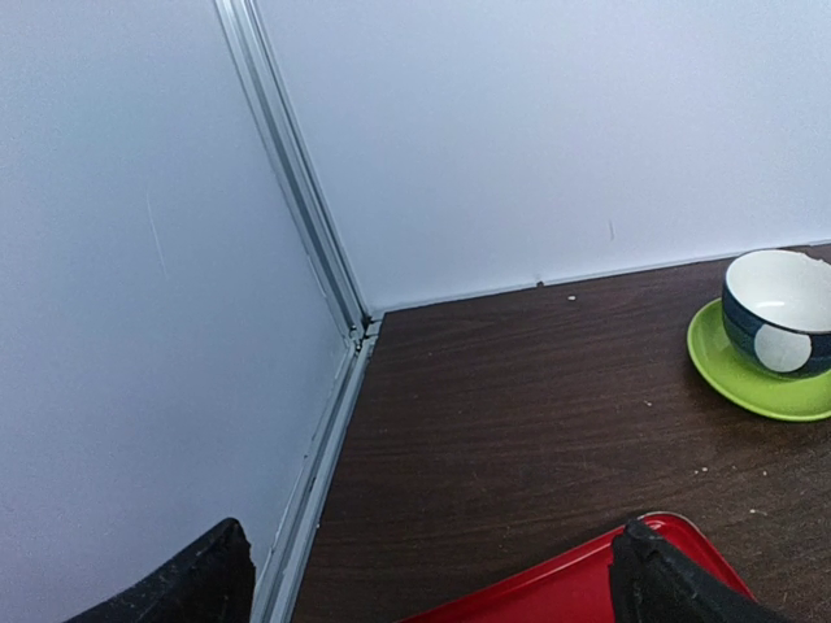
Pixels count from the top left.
Operator: If a crop mistakenly cut the part of the green saucer seen at (781, 399) out of the photo, which half was kept, right or left? Format: JSON
Robot: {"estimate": "left"}
Operator: With pixel x increasing to the right, is the green saucer seen at (781, 399)'s x-coordinate minus the image centre's x negative or positive? Format: JSON
Robot: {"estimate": "positive"}
